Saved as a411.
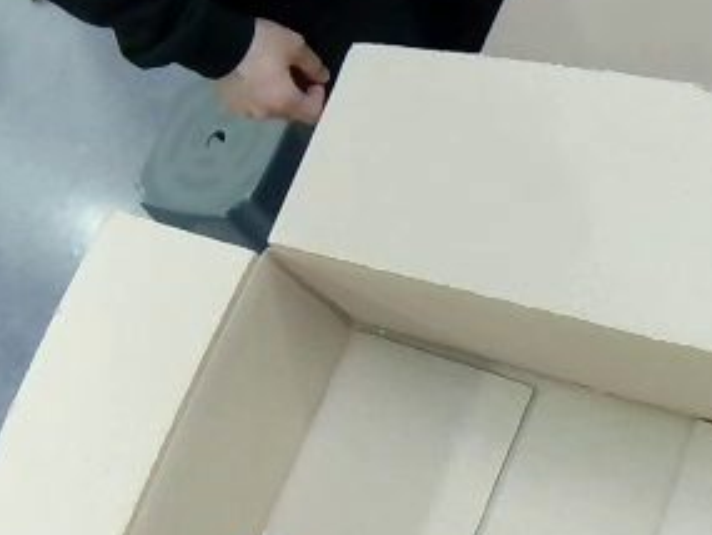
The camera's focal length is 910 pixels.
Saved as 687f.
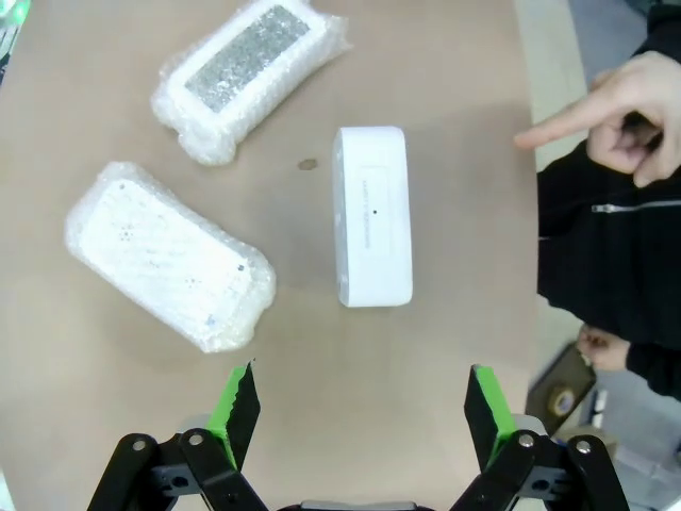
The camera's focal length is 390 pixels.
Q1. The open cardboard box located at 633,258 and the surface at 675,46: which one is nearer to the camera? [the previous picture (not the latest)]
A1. The open cardboard box located at 633,258

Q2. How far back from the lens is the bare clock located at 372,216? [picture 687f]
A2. 10.5 inches

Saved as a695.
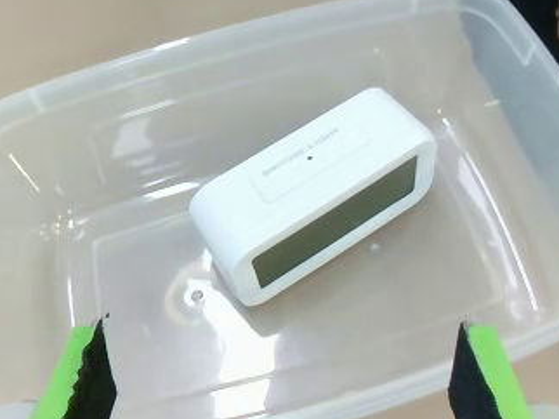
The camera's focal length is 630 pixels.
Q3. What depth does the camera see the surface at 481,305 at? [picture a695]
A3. 14.0 inches

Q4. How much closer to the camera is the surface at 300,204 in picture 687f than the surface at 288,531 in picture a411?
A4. 7.2 inches

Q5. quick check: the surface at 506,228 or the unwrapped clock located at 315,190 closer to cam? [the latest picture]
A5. The unwrapped clock located at 315,190

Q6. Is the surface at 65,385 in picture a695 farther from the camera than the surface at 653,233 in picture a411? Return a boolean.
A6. False

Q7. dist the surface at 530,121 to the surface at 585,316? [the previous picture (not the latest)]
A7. 12.1 inches

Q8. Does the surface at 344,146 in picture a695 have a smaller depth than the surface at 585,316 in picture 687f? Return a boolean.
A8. True

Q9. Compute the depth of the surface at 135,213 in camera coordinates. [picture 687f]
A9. 10.1 inches

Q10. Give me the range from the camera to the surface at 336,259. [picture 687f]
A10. 13.1 inches

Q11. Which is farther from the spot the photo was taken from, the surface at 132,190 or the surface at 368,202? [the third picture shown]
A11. The surface at 132,190

